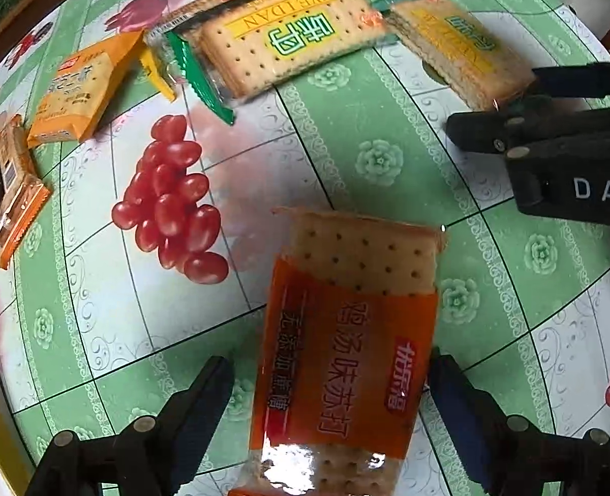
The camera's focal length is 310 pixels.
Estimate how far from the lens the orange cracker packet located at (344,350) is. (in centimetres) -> 9.5 cm
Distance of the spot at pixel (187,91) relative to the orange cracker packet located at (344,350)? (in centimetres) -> 15.1 cm
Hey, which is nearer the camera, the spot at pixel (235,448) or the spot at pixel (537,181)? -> The spot at pixel (537,181)
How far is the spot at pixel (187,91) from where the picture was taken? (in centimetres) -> 14.8 cm
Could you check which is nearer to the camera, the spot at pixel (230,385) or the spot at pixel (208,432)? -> The spot at pixel (208,432)
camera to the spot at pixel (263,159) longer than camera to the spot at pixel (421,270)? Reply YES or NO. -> YES
